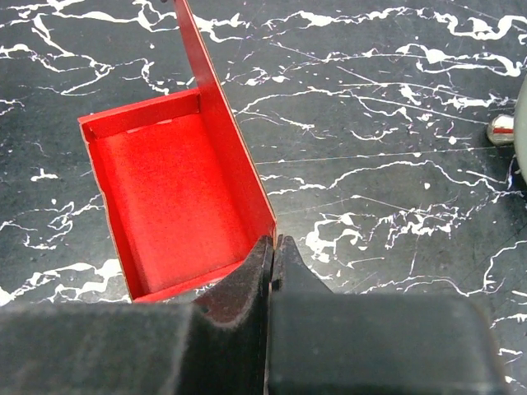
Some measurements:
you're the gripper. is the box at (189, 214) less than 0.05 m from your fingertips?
no
